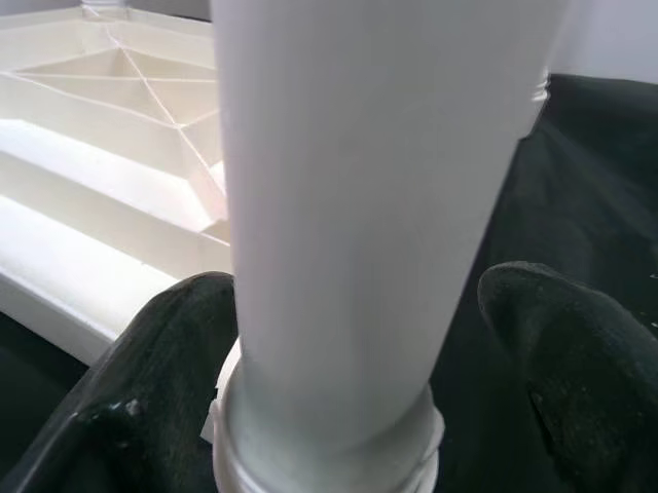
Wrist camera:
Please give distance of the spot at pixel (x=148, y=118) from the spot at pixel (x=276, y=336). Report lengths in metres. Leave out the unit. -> 0.22
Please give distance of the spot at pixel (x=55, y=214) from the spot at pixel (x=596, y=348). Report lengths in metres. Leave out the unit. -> 0.21
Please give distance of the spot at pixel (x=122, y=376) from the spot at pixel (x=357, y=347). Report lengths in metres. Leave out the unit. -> 0.03
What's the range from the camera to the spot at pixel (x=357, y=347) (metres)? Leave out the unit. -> 0.06
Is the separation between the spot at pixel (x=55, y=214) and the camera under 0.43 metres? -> Yes
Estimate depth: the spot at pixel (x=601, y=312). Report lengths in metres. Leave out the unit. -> 0.07
